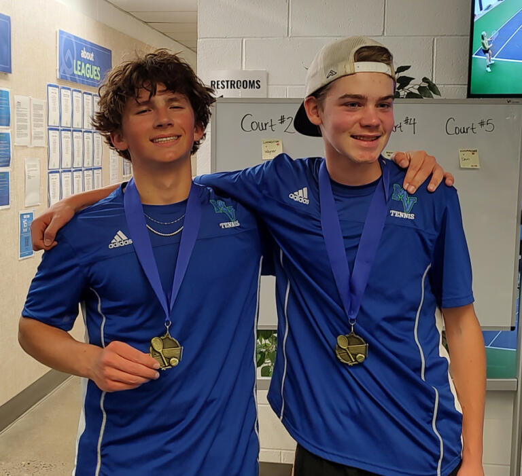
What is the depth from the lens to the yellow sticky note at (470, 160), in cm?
261.5
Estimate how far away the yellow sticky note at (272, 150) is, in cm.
266.8
